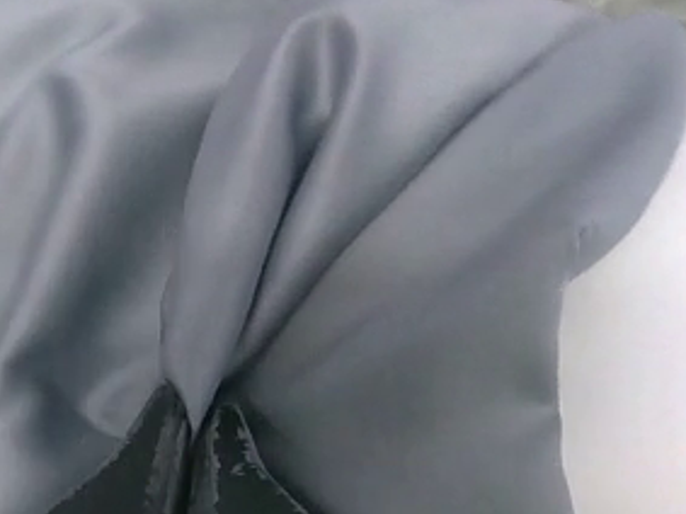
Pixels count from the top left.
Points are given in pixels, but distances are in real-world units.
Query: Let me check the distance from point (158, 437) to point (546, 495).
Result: About 6cm apart.
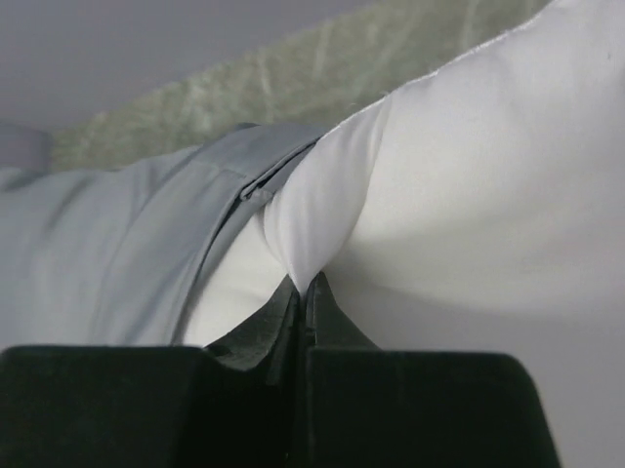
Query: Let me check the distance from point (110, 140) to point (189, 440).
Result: About 68cm apart.
